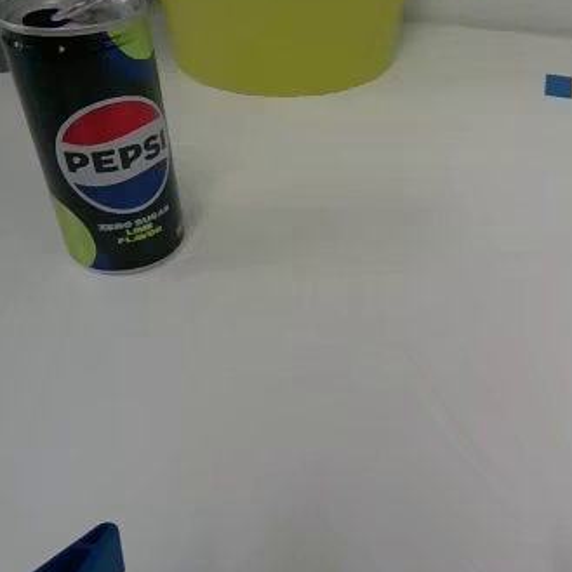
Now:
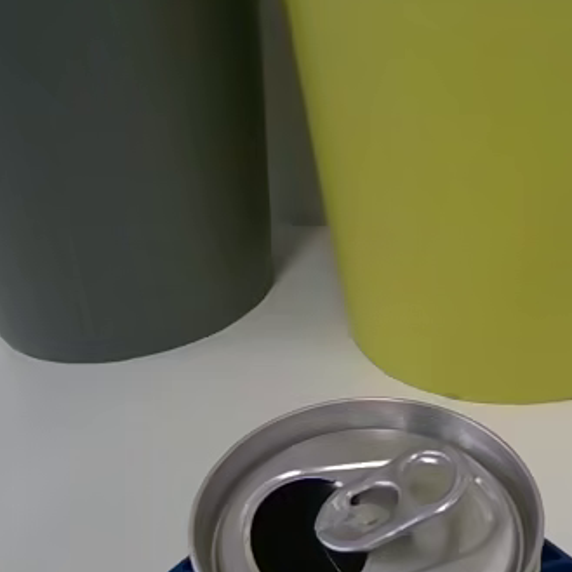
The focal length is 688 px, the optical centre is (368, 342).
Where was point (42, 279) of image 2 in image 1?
out of view
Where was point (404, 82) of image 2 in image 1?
out of view
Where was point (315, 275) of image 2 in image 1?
[152, 29]
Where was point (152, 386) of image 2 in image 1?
hidden
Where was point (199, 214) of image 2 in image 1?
out of view
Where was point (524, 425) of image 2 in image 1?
[284, 107]
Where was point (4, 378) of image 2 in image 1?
out of view
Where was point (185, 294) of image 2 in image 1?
hidden
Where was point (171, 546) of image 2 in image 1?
hidden
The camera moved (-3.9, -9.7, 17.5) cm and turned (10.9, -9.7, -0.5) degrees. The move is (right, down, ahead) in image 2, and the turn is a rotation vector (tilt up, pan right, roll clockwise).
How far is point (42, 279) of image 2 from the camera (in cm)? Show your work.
Same point in image 1: out of view, so can't triangulate
Estimated depth ≈ 30.7 cm
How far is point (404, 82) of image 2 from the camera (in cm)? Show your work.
Same point in image 1: out of view, so can't triangulate
Estimated depth ≈ 22.0 cm
